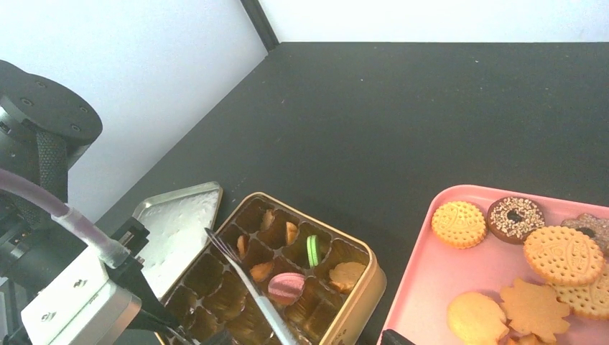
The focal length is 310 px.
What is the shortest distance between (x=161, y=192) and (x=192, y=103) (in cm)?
26.7

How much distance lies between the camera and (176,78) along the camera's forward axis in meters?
0.699

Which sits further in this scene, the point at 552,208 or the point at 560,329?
the point at 552,208

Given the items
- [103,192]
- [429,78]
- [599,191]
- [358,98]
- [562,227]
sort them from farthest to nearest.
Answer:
[103,192] → [358,98] → [429,78] → [599,191] → [562,227]

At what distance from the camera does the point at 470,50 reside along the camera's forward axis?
0.469 m

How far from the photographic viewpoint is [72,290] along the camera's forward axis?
0.173 m

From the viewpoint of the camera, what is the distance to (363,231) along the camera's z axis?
0.346 metres

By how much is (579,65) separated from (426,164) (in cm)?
22.0

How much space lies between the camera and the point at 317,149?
0.467 meters

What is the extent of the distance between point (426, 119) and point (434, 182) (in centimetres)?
10.7

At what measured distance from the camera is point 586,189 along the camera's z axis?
0.279 m

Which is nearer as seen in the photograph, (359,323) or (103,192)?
(359,323)

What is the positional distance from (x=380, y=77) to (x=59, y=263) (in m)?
0.482

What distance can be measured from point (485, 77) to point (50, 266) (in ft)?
1.655

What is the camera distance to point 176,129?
2.395 ft

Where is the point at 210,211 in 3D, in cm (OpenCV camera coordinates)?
(-13.6, 5.8, 46.8)

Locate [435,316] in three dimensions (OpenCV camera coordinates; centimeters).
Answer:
(11.4, 12.2, 26.2)

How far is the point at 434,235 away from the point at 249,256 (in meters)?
0.191

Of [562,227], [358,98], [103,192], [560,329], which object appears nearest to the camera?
[560,329]

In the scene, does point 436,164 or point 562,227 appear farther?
point 436,164

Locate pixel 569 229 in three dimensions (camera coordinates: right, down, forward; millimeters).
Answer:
(212, 44, 243)

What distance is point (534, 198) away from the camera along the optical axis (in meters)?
0.281

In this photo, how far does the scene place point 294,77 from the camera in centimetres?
63.9
